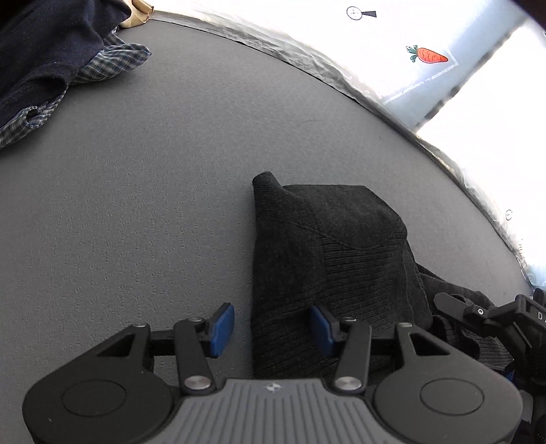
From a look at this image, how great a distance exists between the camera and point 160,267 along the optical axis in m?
0.168

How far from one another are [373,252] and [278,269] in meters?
0.073

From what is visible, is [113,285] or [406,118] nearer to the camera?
[113,285]

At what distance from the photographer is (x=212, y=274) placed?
0.180 m

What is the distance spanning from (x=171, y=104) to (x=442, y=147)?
0.487 m

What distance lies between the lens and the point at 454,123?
347 mm

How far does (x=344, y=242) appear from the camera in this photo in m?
0.170

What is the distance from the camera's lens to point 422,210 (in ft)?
1.055

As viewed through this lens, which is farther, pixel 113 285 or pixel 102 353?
pixel 113 285

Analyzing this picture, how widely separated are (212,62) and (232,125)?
0.160 metres

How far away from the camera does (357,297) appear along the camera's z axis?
0.164 m

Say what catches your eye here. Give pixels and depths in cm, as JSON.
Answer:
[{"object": "flat grey desk", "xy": [153, 191], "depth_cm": 18.9}, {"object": "black ribbed knit garment", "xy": [327, 253], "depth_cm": 16.4}]

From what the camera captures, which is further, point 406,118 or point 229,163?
point 406,118

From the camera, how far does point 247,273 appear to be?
0.625ft

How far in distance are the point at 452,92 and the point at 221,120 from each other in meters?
0.402

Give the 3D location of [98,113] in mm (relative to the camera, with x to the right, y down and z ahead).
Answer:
(-187, -144, 198)

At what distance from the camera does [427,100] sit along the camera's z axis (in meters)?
0.342

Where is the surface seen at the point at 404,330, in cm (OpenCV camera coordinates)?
(5.2, 3.3, 8.6)
